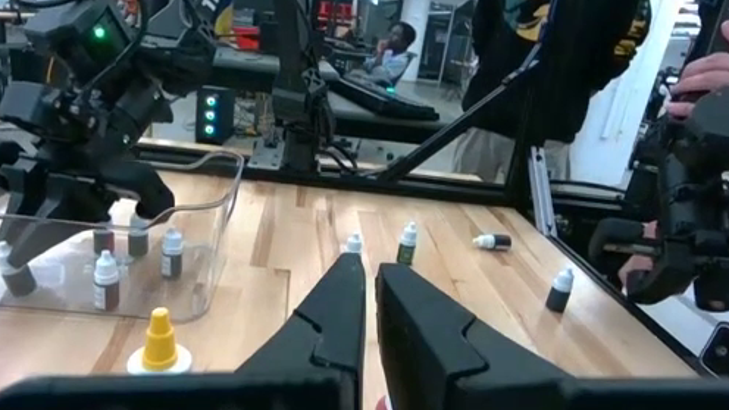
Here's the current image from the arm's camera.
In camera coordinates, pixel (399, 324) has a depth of 3.2 inches.
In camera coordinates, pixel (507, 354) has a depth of 2.6 inches.
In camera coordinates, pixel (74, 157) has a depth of 13.5 inches.
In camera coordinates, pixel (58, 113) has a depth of 12.9 inches.
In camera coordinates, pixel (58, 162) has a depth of 13.4 inches.
